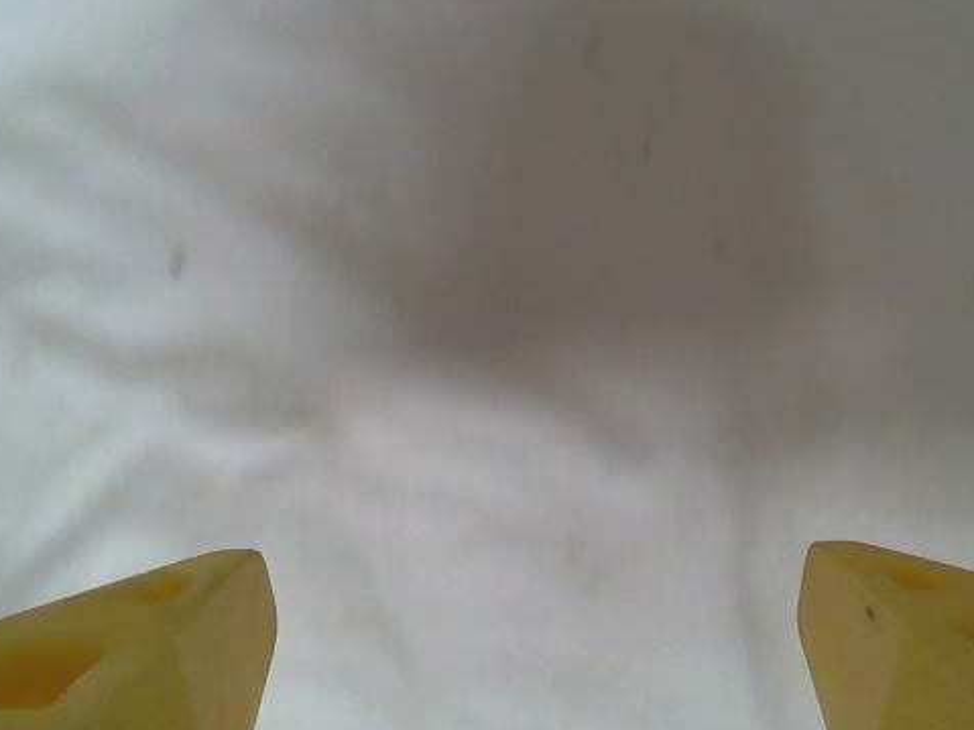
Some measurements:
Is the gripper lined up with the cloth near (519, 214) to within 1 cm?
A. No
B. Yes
A
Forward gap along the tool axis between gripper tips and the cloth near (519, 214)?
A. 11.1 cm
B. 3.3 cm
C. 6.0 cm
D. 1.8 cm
C
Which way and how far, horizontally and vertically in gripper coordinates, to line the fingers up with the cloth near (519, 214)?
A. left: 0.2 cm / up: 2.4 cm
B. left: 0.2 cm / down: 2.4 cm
A
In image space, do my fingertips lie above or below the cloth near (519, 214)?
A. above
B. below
B
